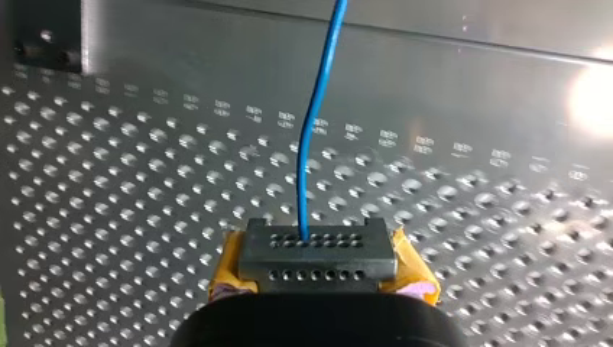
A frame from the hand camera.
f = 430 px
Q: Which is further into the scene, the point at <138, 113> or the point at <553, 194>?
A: The point at <138, 113>
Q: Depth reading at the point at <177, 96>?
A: 26.4 cm
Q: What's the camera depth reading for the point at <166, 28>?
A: 25.2 cm
